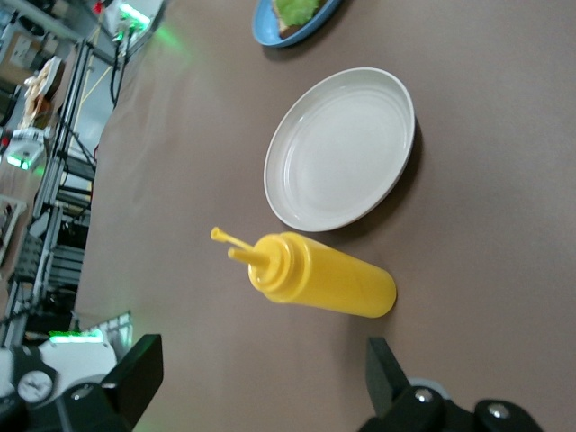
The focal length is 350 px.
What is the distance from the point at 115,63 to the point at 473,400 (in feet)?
4.225

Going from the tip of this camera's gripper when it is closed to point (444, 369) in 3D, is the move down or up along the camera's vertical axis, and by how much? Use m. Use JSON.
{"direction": "down", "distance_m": 0.061}

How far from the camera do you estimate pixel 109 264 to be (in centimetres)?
73.6

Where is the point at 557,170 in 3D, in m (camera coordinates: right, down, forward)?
(0.206, -0.036, 0.266)

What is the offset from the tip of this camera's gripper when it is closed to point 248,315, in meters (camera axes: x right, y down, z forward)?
(-0.040, 0.061, 0.265)

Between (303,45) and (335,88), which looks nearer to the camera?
(335,88)

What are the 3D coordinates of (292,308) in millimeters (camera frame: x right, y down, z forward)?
(3, 101, 388)

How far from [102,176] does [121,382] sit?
37.39 inches

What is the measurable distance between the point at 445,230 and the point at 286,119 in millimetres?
250

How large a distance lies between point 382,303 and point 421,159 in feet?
0.482

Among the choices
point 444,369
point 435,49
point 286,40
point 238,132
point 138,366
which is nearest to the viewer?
point 138,366

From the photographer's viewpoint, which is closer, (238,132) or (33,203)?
(238,132)

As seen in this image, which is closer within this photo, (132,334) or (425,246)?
(425,246)

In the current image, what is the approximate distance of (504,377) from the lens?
9.73 inches

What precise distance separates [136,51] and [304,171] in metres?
0.947

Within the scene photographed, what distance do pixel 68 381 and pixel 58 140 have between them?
1466 millimetres

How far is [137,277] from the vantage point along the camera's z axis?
63.8 cm

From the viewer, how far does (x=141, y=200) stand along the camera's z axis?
72.6cm

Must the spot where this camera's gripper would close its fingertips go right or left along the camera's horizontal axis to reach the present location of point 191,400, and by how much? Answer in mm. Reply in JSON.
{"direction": "left", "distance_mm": 118}

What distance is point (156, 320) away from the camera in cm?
55.6

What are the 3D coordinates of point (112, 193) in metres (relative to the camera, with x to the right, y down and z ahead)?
(-0.431, -0.057, 0.842)

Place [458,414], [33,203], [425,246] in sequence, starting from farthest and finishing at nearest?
[33,203], [425,246], [458,414]

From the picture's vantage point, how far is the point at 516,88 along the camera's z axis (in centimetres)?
30.5

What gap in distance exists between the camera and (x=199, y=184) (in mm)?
598

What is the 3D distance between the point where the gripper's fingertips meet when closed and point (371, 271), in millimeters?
152

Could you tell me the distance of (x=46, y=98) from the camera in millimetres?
1969

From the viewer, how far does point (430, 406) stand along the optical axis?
0.323ft
